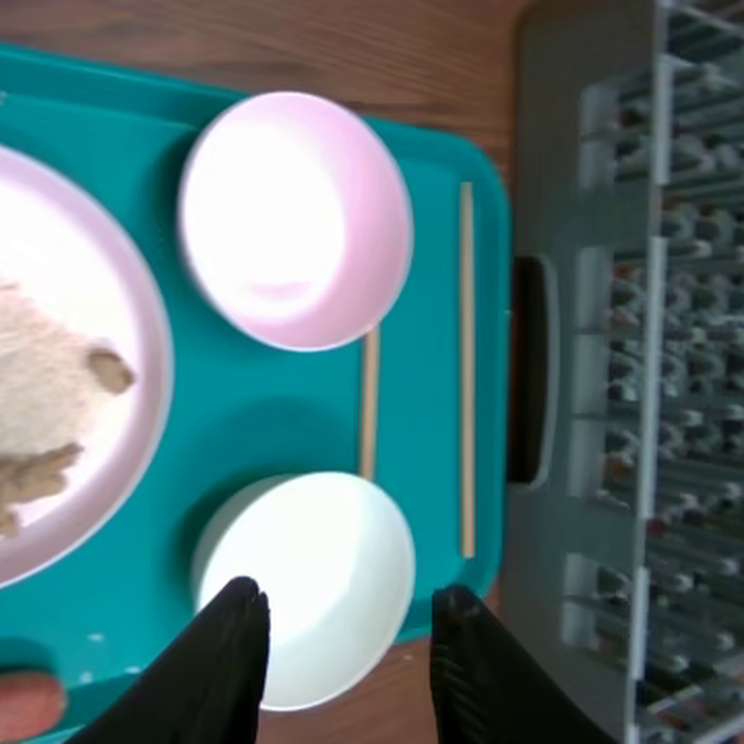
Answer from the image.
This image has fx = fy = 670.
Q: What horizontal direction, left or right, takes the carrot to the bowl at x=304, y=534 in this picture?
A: right
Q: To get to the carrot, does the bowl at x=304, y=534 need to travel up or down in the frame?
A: down
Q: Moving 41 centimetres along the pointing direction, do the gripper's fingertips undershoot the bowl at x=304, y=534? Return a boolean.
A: false
